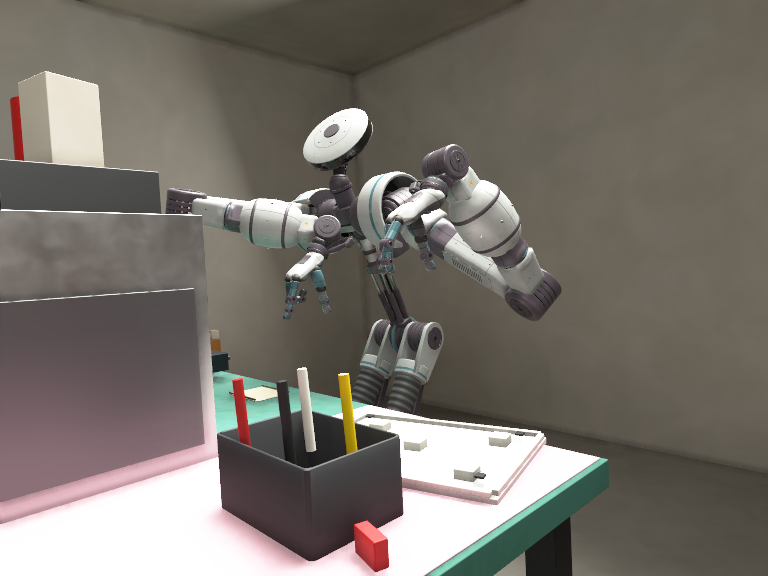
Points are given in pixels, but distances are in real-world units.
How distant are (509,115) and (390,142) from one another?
1.093 meters

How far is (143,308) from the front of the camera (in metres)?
0.944

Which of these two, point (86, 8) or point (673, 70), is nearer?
point (673, 70)

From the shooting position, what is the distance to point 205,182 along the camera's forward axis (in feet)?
11.746

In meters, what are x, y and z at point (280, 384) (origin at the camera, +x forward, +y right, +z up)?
(0.742, -0.144, -0.134)

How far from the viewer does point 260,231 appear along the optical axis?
1530 mm

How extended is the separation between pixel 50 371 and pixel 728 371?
114.44 inches

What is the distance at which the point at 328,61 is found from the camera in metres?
4.144

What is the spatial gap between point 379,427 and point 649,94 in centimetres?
259.4

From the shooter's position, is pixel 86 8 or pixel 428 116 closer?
pixel 86 8

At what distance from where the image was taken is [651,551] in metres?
1.962

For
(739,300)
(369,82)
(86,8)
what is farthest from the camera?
(369,82)

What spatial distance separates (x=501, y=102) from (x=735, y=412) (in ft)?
7.350

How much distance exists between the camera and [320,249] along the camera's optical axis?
1537 mm

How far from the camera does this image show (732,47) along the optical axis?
2558 mm

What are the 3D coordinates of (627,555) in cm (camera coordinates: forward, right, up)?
(194.4, 88.8, -97.6)

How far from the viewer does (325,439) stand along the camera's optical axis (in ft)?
2.936

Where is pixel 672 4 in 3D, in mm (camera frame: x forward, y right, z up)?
(2730, 1478, 1452)

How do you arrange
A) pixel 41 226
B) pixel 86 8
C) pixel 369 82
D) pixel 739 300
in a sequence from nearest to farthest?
1. pixel 41 226
2. pixel 739 300
3. pixel 86 8
4. pixel 369 82

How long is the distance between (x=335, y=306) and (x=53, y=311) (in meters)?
3.508

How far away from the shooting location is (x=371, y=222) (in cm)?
157.1

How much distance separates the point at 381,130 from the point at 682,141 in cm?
226.0
